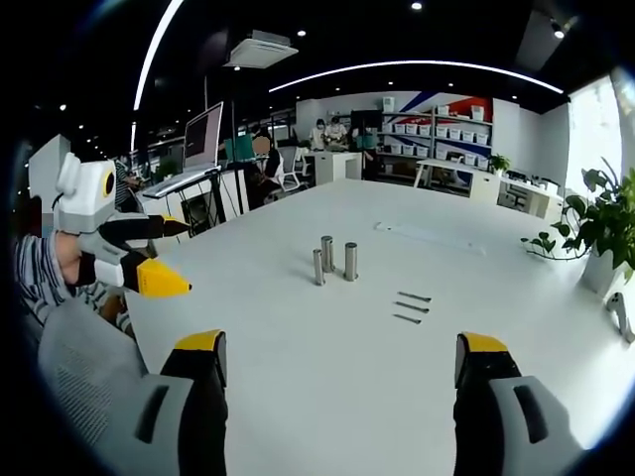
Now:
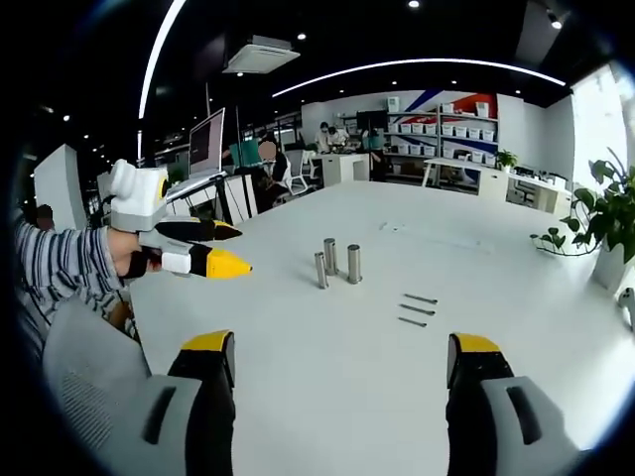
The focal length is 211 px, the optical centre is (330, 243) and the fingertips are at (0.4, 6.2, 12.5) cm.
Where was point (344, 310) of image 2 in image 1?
[341, 307]
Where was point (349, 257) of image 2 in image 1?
[346, 254]
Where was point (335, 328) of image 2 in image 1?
[333, 324]
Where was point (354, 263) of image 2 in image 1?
[351, 260]
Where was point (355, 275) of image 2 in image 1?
[352, 272]
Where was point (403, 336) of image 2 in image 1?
[398, 334]
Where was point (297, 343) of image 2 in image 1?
[294, 339]
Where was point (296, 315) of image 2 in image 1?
[293, 311]
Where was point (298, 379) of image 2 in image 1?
[295, 374]
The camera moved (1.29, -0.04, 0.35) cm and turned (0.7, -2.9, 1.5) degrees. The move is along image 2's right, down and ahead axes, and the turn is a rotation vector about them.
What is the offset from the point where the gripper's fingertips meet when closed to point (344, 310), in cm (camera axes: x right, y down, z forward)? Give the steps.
In image 1: (341, 307)
Lens distortion: too large to triangulate
Depth by eye ~ 29.1 cm
Right of the camera ~ 2.1 cm
Down from the camera ~ 9.6 cm
From the fingertips = (right, down, depth) - fingertips = (2.1, 9.6, 29.1) - (0.4, 6.2, 12.5) = (1.7, 3.4, 16.6) cm
Between the fingers? no
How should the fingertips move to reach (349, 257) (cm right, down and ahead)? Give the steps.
In image 1: (346, 254)
Lens distortion: small
With the camera's turn undone = (346, 254) rotated by (-0.7, 2.9, -1.5) degrees = (357, 256)
Shift in x = 357 - 349 = 8 px, too small to triangulate
Depth by eye ~ 33.0 cm
Right of the camera = (x - centre x) * depth / focal length = (349 - 330) * 33.0 / 211 = 3.0 cm
Down from the camera = (y - centre y) * depth / focal length = (257 - 243) * 33.0 / 211 = 2.2 cm
From the fingertips = (right, down, depth) - fingertips = (3.0, 2.2, 33.0) - (0.4, 6.2, 12.5) = (2.6, -4.0, 20.5) cm
Between the fingers? no
